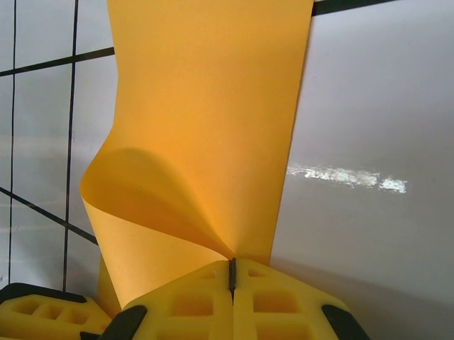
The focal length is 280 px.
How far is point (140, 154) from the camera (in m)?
0.122
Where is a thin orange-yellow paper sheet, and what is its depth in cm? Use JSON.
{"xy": [181, 184], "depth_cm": 10.7}
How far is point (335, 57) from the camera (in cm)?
7.6
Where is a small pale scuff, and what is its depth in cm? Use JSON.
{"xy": [353, 178], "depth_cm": 7.4}
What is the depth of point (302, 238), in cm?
8.3
